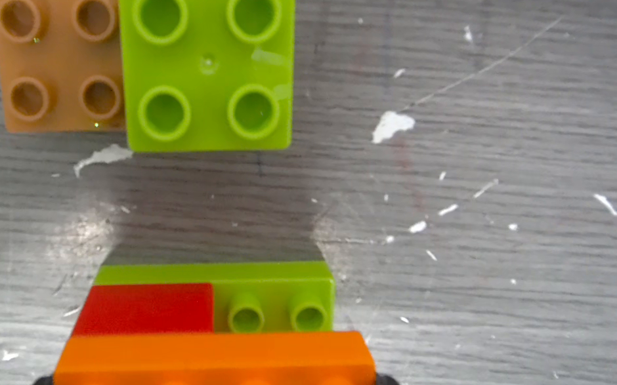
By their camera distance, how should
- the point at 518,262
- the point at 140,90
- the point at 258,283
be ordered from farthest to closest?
1. the point at 518,262
2. the point at 258,283
3. the point at 140,90

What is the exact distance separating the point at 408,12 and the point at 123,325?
0.095 meters

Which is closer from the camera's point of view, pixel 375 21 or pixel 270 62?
pixel 270 62

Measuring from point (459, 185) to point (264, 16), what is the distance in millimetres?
73

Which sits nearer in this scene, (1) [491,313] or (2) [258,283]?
(2) [258,283]

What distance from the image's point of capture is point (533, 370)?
149 mm

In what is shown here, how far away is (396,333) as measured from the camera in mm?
137

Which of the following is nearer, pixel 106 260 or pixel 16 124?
pixel 16 124

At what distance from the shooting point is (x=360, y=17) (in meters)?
0.105

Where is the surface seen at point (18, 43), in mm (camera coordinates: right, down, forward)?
(-61, -29, 82)

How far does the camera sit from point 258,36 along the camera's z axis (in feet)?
0.235

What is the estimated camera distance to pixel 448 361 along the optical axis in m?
0.143

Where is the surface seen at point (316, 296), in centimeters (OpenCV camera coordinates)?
(0.1, 2.4, 11.8)

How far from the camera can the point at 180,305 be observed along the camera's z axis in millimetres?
105

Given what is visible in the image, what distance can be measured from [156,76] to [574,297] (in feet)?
0.423

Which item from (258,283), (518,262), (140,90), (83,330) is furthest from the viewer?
(518,262)

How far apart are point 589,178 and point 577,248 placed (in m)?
0.019

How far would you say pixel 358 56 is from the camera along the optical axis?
0.108 m

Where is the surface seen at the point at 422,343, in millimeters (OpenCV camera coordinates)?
(31, 39, 139)

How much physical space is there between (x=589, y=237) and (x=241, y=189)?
9.5cm

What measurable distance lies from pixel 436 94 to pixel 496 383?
8.5cm

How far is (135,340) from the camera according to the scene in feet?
0.295

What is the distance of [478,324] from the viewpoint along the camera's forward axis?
5.51 inches
